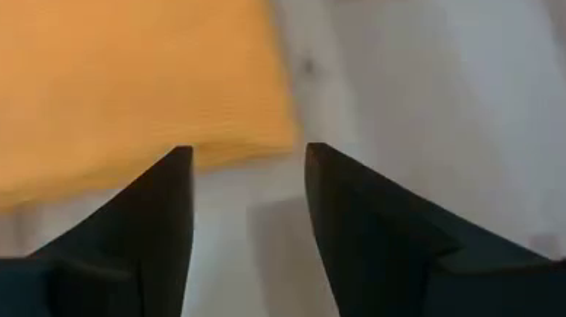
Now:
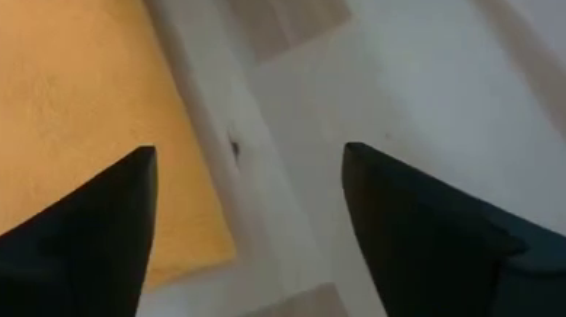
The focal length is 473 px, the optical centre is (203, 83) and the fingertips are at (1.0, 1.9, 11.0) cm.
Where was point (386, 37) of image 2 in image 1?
[455, 0]
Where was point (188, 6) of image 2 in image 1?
out of view
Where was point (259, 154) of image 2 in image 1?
[328, 75]
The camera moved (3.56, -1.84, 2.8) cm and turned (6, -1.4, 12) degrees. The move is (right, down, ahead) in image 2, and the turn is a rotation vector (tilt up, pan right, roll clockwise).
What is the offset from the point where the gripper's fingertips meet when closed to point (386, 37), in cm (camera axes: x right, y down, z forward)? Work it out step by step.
Match in image 1: (455, 0)
Lens distortion: small
Without the rotation = (455, 0) rotated by (-6, 1.4, -12) degrees = (447, -2)
Parallax in x = 447 - 386 = 61 px
Pixels from centre = 447 - 203 = 244 px
Depth = (focal length · move right - pixels from centre · move ahead) / parallax = (473 · 3.56 - 244 · 2.8) / 61 = (1683.88 - 683.2) / 61 = 1000.68 / 61 = 16.4 cm
Right of the camera = (x - centre x) · depth / focal length = (386 - 203) · 16.4 / 473 = 6.3 cm
Down from the camera = (y - centre y) · depth / focal length = (37 - 83) · 16.4 / 473 = -1.6 cm
Offset = (right, down, depth) - fingertips = (6.3, -1.6, 16.4) - (1.0, 1.9, 11.0) = (5.3, -3.5, 5.4) cm
Between the fingers? no
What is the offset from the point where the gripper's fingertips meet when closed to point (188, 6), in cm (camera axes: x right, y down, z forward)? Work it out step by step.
Match in image 1: out of view, so can't triangulate
Depth by eye ≈ 18.7 cm
Right of the camera = (x - centre x) · depth / focal length = (188 - 203) · 18.7 / 473 = -0.6 cm
Down from the camera = (y - centre y) · depth / focal length = (6 - 83) · 18.7 / 473 = -3.0 cm
Offset = (right, down, depth) - fingertips = (-0.6, -3.0, 18.7) - (1.0, 1.9, 11.0) = (-1.6, -4.9, 7.7) cm
Between the fingers? no
